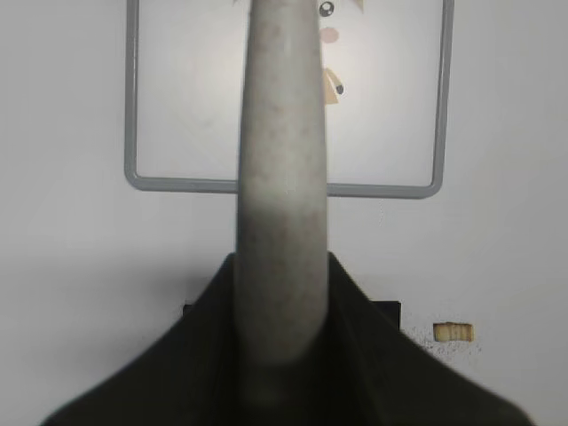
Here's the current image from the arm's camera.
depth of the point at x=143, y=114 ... 11.6in.
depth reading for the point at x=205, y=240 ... 12.2in.
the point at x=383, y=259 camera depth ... 12.7in.
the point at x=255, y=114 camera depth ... 3.4in.
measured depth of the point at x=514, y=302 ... 13.1in.
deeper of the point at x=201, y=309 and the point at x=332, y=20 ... The point at x=332, y=20.
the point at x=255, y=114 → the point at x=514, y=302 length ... 12.5in.
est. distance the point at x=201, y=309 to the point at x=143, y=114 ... 9.2in.
